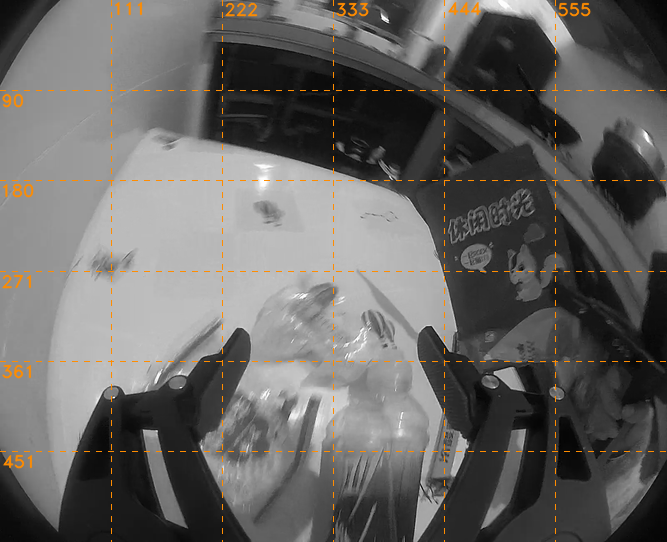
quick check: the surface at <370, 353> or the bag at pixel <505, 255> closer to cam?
the bag at pixel <505, 255>
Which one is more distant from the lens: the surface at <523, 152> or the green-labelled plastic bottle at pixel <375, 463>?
the surface at <523, 152>
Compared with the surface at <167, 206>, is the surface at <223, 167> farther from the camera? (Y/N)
Y
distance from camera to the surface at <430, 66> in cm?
114.5 cm
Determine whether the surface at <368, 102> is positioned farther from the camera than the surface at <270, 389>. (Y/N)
Y
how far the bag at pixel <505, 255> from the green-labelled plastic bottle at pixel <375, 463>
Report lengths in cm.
20.7 cm
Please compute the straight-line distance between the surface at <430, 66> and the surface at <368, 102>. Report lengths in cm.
51.5 cm
